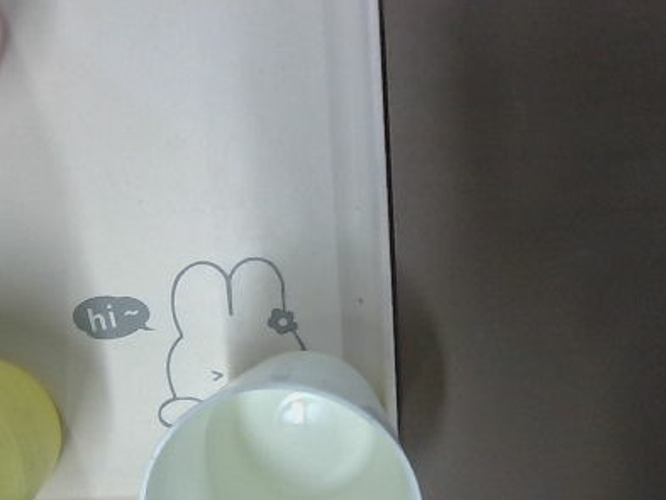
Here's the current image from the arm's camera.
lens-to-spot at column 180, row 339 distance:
28 centimeters
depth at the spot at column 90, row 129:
27 centimeters
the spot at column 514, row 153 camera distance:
27 centimeters
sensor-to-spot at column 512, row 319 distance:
28 centimeters
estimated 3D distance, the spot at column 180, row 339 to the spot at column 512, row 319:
12 centimeters
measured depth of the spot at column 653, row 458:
28 centimeters
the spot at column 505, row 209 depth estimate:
27 centimeters
